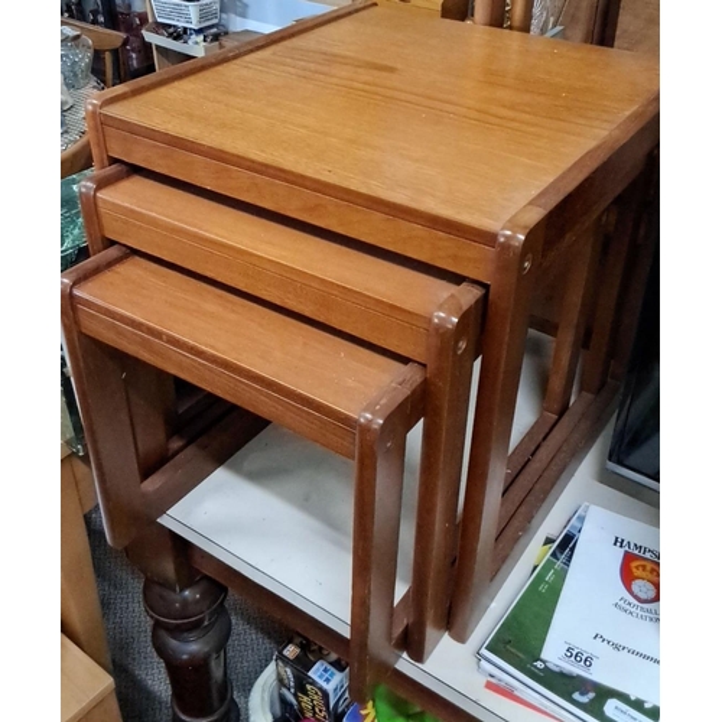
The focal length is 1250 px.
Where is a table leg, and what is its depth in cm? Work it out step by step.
Position in the image: (493, 418)
Edges: (461, 640), (530, 210)
Size in pixels = sqrt((530 - 461)**2 + (640 - 210)**2) = 436 px
Physical size ~ 41.9 cm
Distance = focal length * physical size / size in pixels = 1250 * 41.9 / 436 = 120.1 cm
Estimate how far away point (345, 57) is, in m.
1.421
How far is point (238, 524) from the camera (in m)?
1.510
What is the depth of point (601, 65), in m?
1.405
